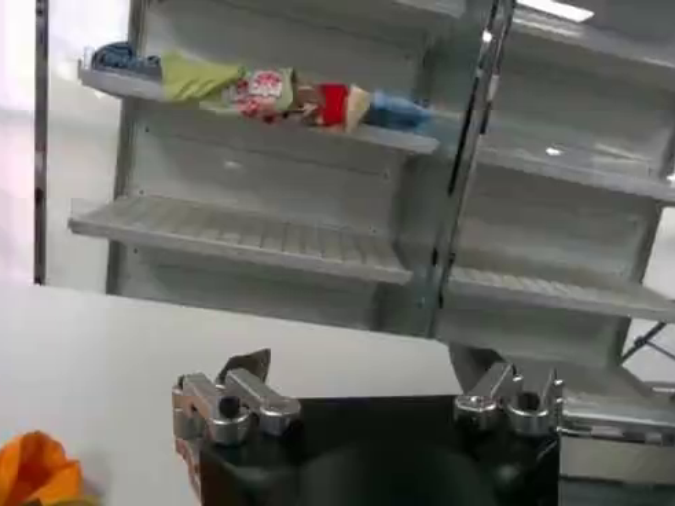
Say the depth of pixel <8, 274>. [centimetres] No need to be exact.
184 cm.
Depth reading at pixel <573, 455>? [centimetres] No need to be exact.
It's roughly 136 cm from the lens.
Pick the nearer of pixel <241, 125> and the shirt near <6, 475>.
It looks like the shirt near <6, 475> is nearer.
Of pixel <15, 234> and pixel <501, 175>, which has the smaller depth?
The closer one is pixel <501, 175>.
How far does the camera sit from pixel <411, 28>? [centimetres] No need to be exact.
Roughly 132 cm from the viewpoint.
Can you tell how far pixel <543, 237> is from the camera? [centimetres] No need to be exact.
It's 158 cm away.
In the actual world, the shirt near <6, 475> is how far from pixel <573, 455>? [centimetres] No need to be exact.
They're about 150 cm apart.
